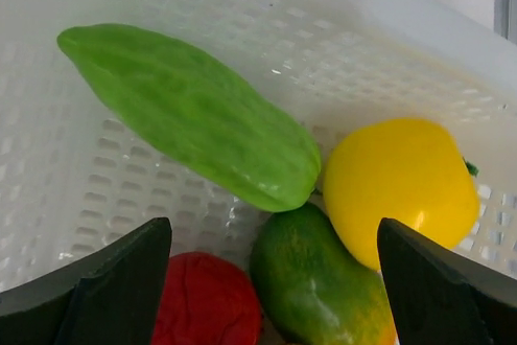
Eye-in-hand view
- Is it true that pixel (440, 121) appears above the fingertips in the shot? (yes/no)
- Yes.
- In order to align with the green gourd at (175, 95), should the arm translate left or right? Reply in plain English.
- Measured against the claw, the green gourd at (175, 95) lies left.
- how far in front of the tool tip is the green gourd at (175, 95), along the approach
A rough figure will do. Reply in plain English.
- Depth-wise, along the approach, the green gourd at (175, 95) lies in front of the fingers by 46mm.
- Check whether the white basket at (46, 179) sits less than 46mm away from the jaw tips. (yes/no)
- no
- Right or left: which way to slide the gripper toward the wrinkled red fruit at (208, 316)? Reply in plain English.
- From the hand's current position, the wrinkled red fruit at (208, 316) is to the left.
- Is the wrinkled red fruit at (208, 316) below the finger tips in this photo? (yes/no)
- Yes.
